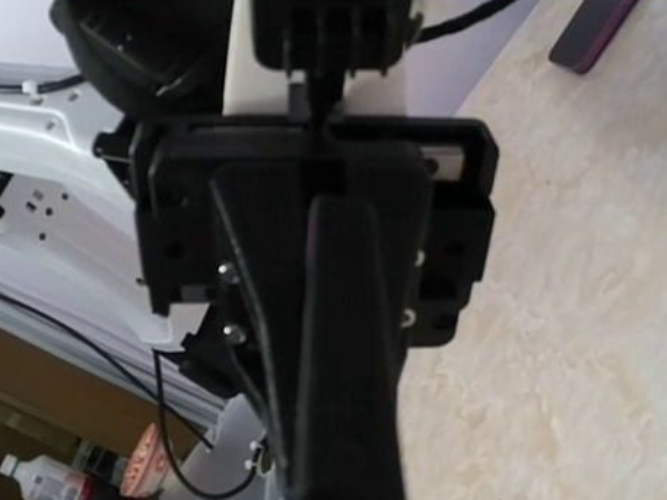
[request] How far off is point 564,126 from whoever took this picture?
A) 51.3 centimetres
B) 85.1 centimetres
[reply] A
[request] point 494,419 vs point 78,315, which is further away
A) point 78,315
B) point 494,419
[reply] A
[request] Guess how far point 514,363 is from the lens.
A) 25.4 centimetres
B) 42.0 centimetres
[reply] B
